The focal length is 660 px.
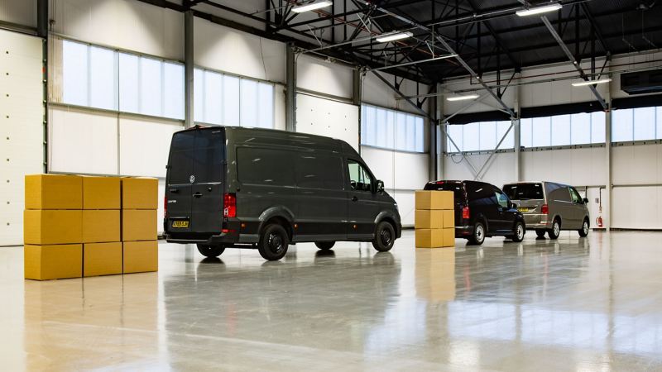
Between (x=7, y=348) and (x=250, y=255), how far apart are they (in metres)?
9.23

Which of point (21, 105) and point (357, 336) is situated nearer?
point (357, 336)

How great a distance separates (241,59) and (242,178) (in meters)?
13.1

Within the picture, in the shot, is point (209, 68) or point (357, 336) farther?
point (209, 68)

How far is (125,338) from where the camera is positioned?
486 cm

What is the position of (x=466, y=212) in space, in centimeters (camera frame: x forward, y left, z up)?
(1788, -369, -71)

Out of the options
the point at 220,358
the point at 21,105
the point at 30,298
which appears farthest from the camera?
the point at 21,105

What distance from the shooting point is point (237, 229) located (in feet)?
36.5

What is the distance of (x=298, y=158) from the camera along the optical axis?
12406 millimetres

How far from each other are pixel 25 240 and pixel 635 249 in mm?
13853

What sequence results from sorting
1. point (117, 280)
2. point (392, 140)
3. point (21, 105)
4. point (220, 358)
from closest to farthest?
point (220, 358) < point (117, 280) < point (21, 105) < point (392, 140)

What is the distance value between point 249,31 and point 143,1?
4525 mm

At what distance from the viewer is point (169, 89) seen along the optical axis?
2111cm

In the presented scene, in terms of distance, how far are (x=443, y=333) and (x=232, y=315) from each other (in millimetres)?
1958

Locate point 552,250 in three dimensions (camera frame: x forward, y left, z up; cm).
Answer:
(1584, -534, -155)

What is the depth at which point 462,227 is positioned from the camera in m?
17.8

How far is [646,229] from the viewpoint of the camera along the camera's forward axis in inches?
1179

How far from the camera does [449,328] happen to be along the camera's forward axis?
529 centimetres

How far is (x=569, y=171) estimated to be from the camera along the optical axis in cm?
3203

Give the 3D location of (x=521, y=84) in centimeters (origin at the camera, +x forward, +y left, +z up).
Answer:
(3138, -912, 485)

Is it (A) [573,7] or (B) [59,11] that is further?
(A) [573,7]

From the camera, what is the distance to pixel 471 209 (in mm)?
17984

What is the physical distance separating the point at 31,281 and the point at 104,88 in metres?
11.6
